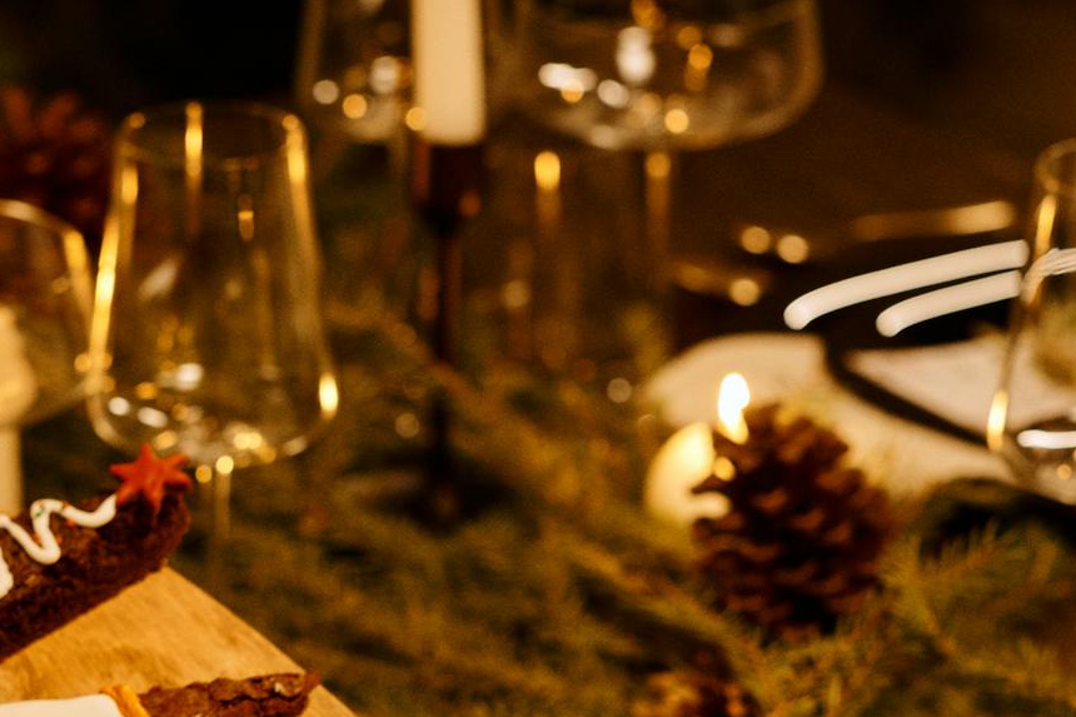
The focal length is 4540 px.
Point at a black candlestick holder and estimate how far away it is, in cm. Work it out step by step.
Position in the image: (446, 230)
Edge pixels: (443, 526), (446, 144)
Size in the image = √((446 - 443)² + (526 - 144)²) = 382 px
Actual size ≈ 11.9 cm
Depth = focal length × actual size / size in the image = 4540 × 11.9 / 382 = 141.4 cm
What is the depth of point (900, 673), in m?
1.339
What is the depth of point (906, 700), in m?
1.326
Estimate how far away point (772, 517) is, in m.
1.352
